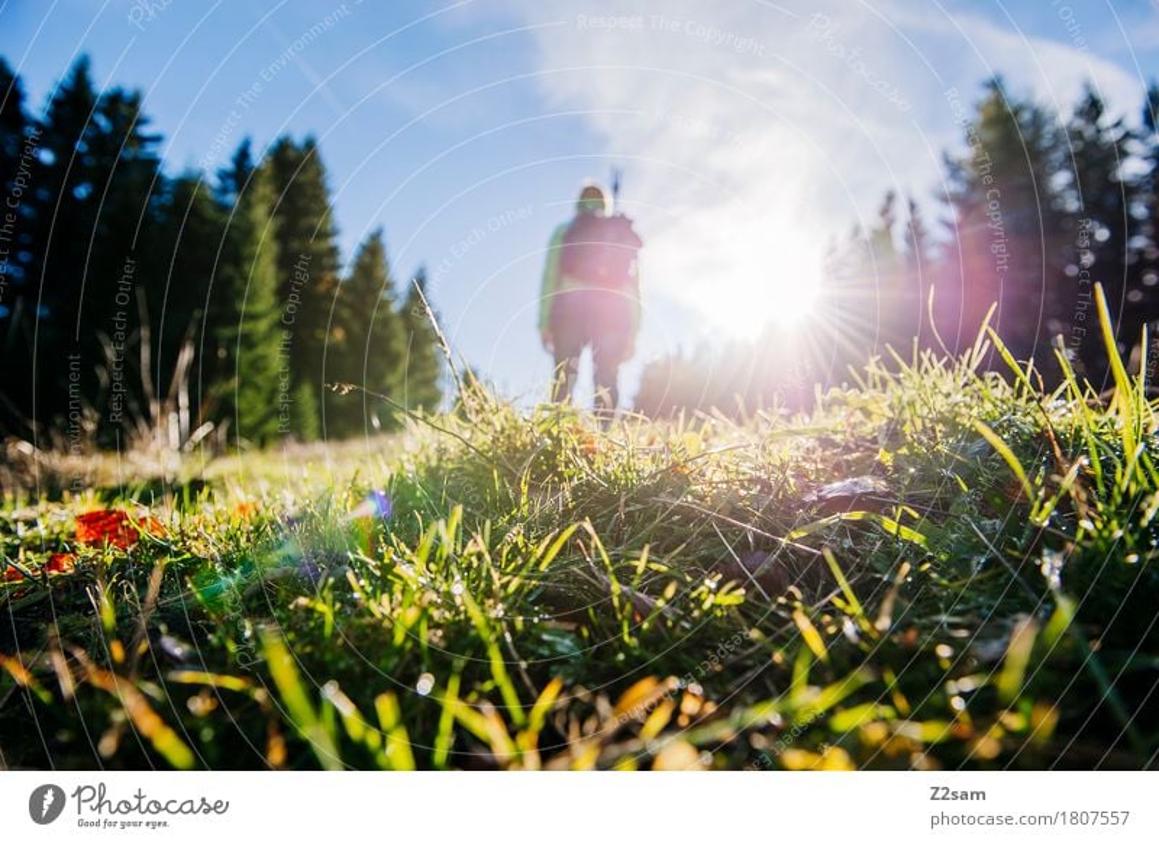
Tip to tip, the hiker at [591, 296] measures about 1.69m.
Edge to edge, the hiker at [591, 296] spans 0.69m.
